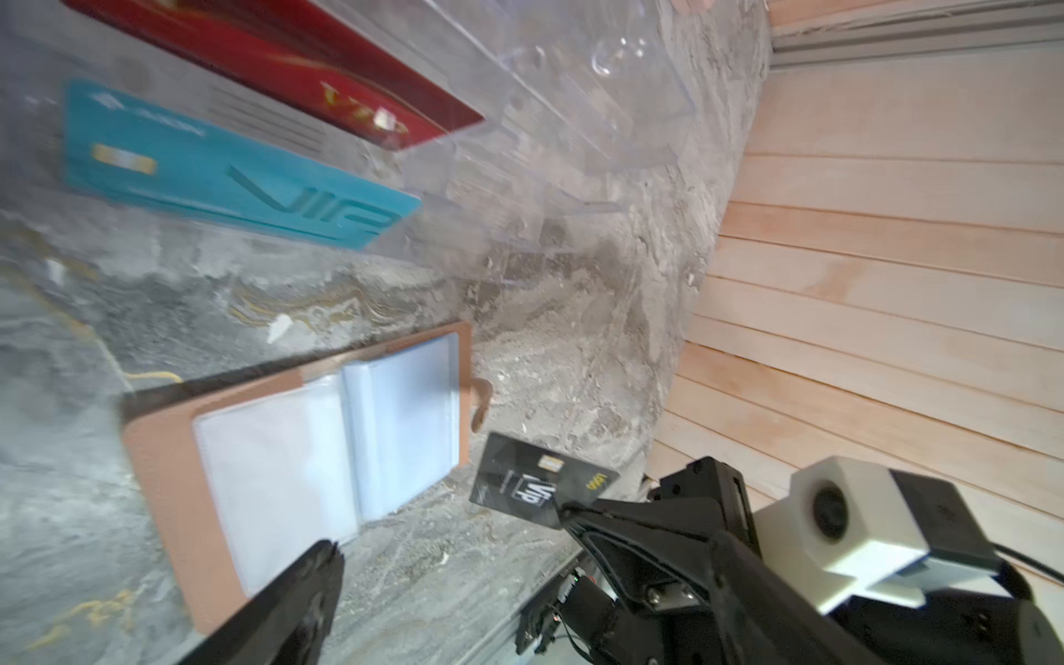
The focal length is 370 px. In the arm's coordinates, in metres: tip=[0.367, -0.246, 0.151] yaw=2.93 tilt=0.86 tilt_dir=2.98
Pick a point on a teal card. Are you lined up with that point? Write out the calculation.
Teal card: pixel (149, 158)
Where the gripper would land, going straight down: (310, 376)
Gap right in the picture ≈ -0.032 m
Gap up in the picture ≈ 0.086 m
Picture right, in the arm's axes = (cos(yaw), sin(yaw)) = (cos(2.93), sin(2.93)) = (-0.978, 0.210)
Picture up, in the arm's axes = (-sin(yaw), cos(yaw)) = (-0.210, -0.978)
Move = gap right · picture right + gap up · picture up = -0.032 · (-0.978, 0.210) + 0.086 · (-0.210, -0.978) = (0.013, -0.091) m
Target = tip + move = (0.367, -0.246) + (0.013, -0.091) = (0.380, -0.337) m
Distance to move = √(0.013² + (-0.091)²) = 0.092 m
Lined up (within 0.02 m)? 0.092 ≥ 0.02, so no
